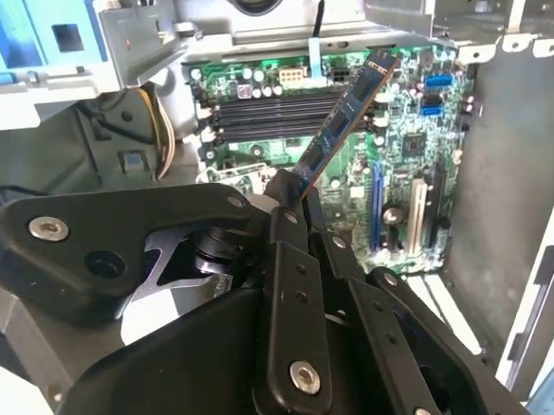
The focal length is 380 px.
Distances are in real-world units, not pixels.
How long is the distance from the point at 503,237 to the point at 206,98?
27.7 cm

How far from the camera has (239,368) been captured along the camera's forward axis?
6.7cm

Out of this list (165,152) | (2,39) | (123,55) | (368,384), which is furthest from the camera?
(165,152)

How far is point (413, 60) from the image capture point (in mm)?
313

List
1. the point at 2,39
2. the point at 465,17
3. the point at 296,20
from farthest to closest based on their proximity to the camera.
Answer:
the point at 296,20 > the point at 465,17 > the point at 2,39

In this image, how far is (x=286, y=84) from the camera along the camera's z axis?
313mm

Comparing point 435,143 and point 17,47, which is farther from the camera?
point 435,143

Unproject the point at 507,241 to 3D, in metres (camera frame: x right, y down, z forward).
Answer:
(0.189, 0.028, 0.304)

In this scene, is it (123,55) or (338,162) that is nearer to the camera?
(123,55)

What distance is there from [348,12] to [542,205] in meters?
0.209

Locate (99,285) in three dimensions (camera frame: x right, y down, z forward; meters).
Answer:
(-0.031, 0.014, 0.065)

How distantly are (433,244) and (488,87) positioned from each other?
0.173 meters

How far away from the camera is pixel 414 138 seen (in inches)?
13.66

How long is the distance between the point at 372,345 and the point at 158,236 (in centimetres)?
5.2

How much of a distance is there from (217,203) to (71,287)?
1.90 inches

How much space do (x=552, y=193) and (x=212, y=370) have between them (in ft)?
0.890

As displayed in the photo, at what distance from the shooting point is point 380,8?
25.7 centimetres

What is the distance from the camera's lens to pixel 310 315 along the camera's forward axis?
77 millimetres

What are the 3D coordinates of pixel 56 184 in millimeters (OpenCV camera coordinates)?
(-170, -18, 288)

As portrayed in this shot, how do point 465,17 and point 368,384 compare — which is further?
point 465,17

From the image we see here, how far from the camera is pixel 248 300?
8.3 centimetres

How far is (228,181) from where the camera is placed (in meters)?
0.350

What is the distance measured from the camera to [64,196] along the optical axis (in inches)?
3.07
